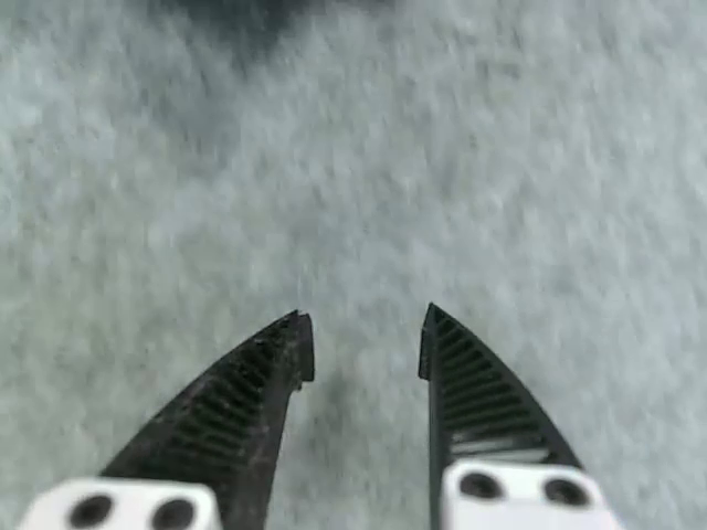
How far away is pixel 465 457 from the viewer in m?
0.08

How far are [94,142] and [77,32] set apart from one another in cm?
3.0

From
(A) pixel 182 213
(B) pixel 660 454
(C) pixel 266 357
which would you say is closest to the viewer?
(C) pixel 266 357

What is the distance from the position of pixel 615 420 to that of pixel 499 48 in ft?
0.47

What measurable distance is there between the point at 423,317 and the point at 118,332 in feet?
0.32

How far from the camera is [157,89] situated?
145mm

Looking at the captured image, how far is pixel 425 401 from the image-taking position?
0.572 ft

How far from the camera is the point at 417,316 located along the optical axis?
170 mm

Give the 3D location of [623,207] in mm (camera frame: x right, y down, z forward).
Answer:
(98, -18, 179)

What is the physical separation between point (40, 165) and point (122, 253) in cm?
3.3

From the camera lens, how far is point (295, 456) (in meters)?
0.17

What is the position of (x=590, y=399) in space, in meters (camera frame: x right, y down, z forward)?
(0.090, 0.053, 0.187)

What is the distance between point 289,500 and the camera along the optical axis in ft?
0.56

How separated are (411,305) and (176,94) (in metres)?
0.10

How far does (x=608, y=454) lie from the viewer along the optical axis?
19.2 cm

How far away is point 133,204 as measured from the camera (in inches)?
5.81

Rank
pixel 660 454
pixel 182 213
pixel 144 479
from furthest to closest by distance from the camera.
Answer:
pixel 660 454
pixel 182 213
pixel 144 479

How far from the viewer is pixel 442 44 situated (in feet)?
0.53

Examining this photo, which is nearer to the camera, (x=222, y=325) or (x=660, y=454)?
(x=222, y=325)

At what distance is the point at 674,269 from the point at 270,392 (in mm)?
162

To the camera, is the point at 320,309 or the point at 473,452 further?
the point at 320,309

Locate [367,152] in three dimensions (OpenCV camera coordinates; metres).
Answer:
(0.006, -0.033, 0.159)

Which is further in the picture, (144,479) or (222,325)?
(222,325)
